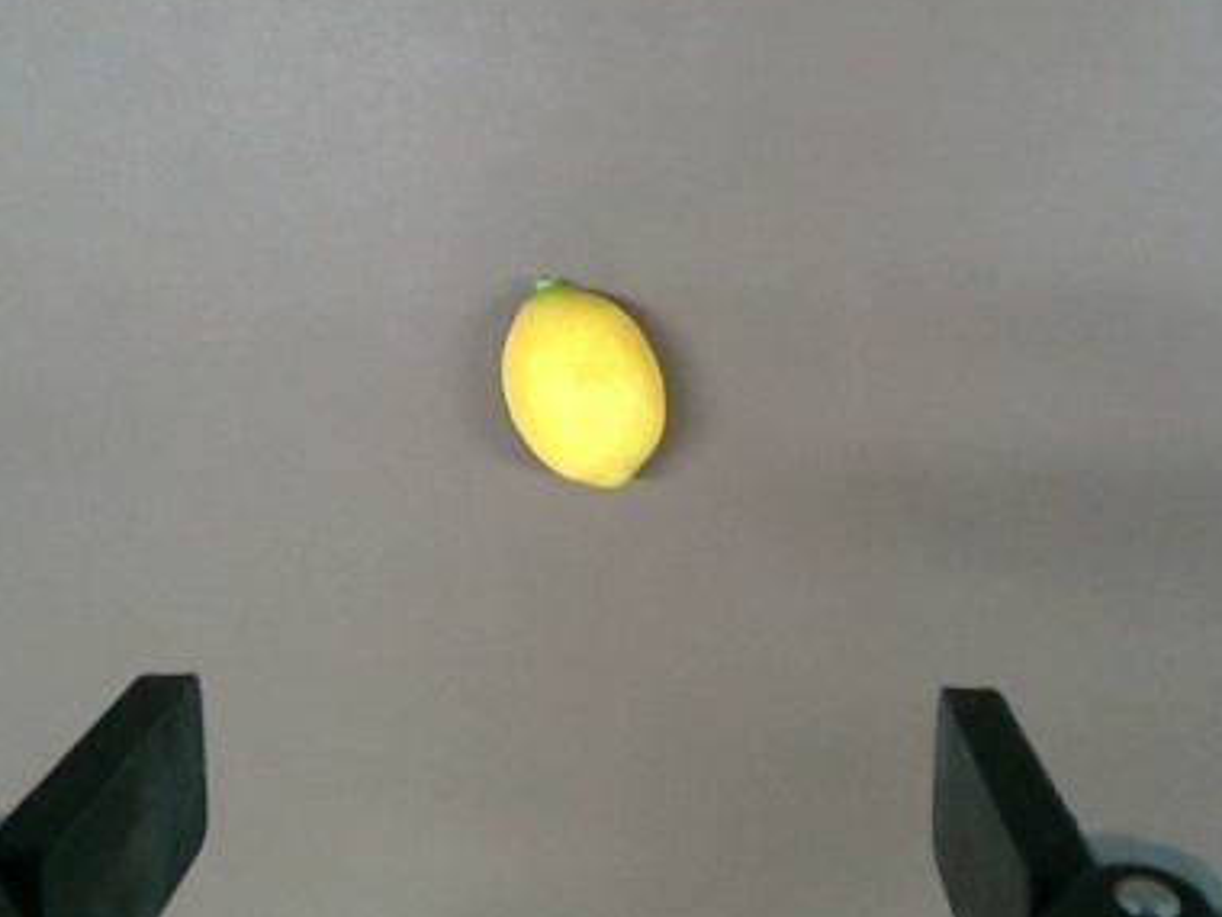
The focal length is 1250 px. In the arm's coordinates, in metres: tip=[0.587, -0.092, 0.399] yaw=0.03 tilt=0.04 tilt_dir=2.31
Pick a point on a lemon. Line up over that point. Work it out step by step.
Lemon: at (586, 394)
Spot straight below the gripper: (652, 376)
Gap right in the image ≈ -0.027 m
Gap up in the image ≈ -0.006 m
Image right, in the arm's axes = (cos(yaw), sin(yaw)) = (cos(0.03), sin(0.03)) = (1.000, 0.030)
Image up, in the arm's axes = (-sin(yaw), cos(yaw)) = (-0.030, 1.000)
Move = gap right * image right + gap up * image up = -0.027 * (1.000, 0.030) + (-0.006) * (-0.030, 1.000) = (-0.027, -0.007) m
New position = tip + move = (0.587, -0.092) + (-0.027, -0.007) = (0.560, -0.099) m
Distance to move = sqrt((-0.027)^2 + (-0.007)^2) = 0.028 m
Lined up before the move (within 0.02 m)? 0.028 >= 0.02, so no
